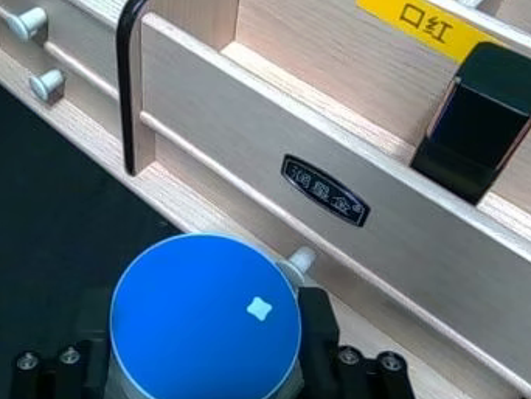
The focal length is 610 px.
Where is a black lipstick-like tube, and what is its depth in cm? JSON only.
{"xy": [486, 123], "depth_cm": 14.0}
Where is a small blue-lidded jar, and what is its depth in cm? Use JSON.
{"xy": [207, 325], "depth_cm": 16.2}
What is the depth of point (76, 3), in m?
0.223
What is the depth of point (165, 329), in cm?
16.0
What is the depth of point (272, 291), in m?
0.159
